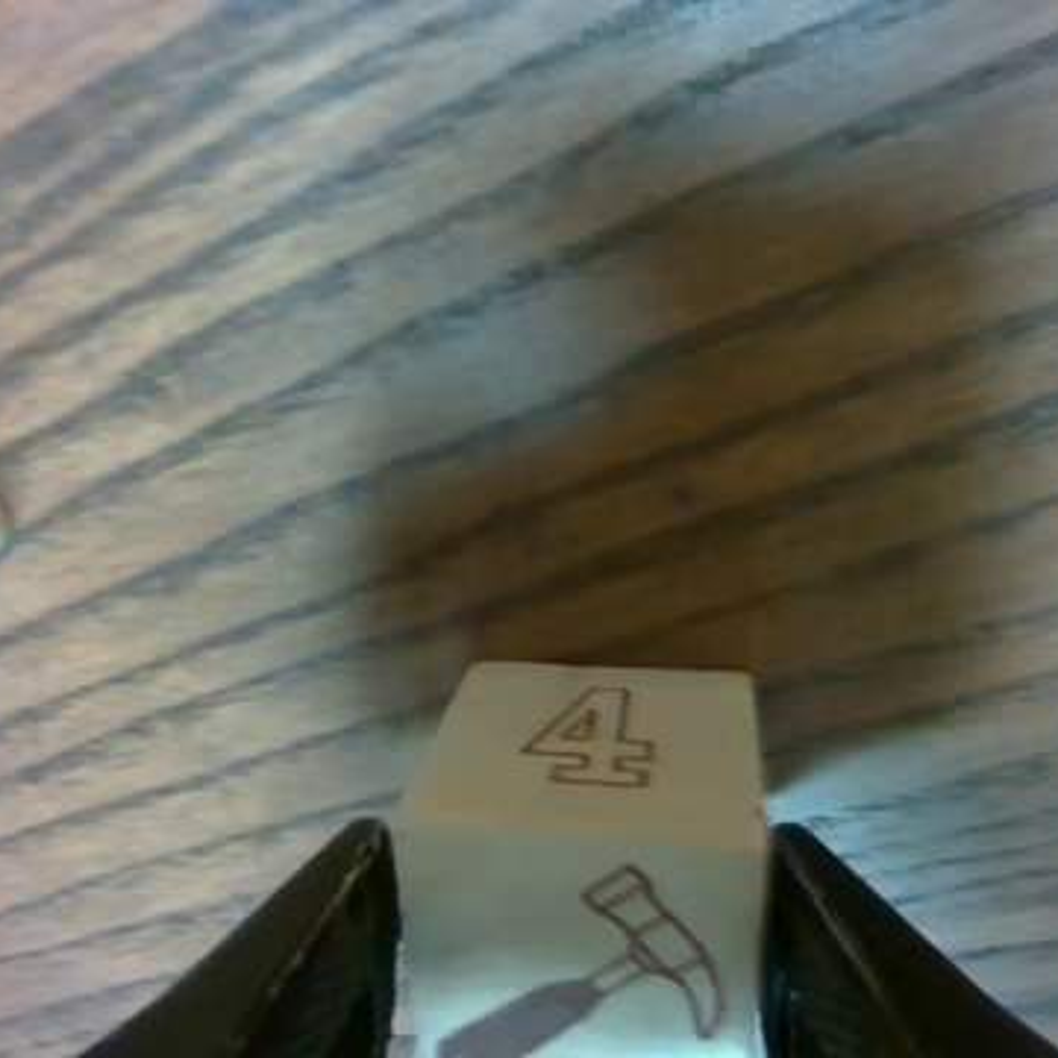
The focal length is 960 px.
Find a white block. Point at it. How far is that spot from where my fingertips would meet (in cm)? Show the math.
Where the fingertips would meet: pixel (568, 874), depth ≈ 9.5 cm
White block: pixel (583, 833), depth ≈ 7.9 cm
Forward = object depth - fingertip depth = 7.9 - 9.5 = -1.6 cm
Right of the fingertips ≈ 0.1 cm
Down from the fingertips ≈ -0.9 cm
Distance = sqrt(forward^2 + right^2 + down^2) = sqrt((-1.6)^2 + 0.1^2 + (-0.9)^2) = 1.8 cm
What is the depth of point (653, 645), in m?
0.102
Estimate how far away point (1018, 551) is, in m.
0.094
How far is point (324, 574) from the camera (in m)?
0.104
